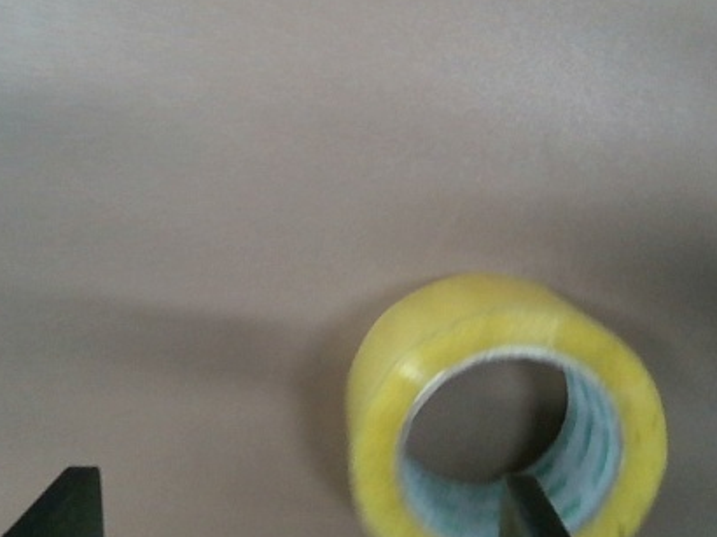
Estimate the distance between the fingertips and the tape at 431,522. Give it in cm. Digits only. 8.6
